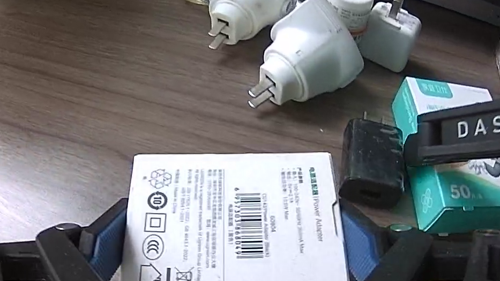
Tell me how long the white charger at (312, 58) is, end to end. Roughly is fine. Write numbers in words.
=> Seven centimetres.
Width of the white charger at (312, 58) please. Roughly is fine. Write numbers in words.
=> Five centimetres.
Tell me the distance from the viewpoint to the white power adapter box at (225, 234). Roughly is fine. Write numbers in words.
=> Thirteen centimetres.
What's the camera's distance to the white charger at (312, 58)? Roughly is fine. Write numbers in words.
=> Twenty-three centimetres.
